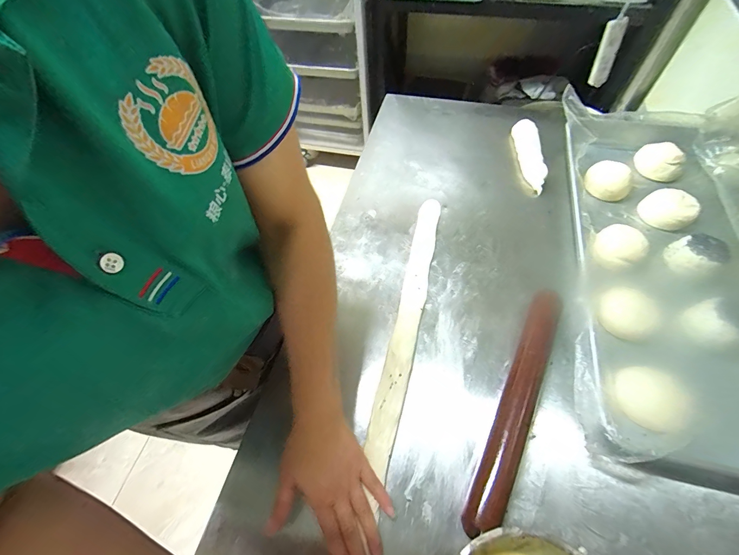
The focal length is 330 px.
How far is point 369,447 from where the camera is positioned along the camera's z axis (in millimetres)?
400

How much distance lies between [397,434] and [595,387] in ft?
0.784

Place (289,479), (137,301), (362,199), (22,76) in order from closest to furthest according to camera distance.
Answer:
(22,76), (137,301), (289,479), (362,199)

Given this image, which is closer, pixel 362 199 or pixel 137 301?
pixel 137 301

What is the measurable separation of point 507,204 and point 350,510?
0.548 m

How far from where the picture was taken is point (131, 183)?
0.166 m

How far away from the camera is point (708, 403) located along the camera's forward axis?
16.27 inches

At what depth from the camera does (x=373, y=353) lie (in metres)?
0.475

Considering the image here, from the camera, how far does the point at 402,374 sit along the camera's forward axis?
0.445 metres

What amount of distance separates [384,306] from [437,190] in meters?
0.270

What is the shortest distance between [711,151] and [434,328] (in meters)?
0.589

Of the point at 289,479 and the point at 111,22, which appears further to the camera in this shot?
the point at 289,479

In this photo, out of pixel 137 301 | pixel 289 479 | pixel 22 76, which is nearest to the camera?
pixel 22 76

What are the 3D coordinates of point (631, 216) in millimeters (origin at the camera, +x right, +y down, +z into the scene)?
(443, -103, 559)

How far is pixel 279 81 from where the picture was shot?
245mm

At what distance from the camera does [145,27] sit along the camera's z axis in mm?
157

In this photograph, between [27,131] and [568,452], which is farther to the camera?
[568,452]

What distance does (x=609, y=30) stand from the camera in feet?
3.595

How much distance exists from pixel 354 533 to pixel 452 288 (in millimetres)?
339

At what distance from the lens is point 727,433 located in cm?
39.2

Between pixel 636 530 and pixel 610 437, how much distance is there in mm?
106

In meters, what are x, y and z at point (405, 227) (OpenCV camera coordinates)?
(0.065, -0.091, 0.596)

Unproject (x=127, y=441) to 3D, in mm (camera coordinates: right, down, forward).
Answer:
(-834, 565, 1140)
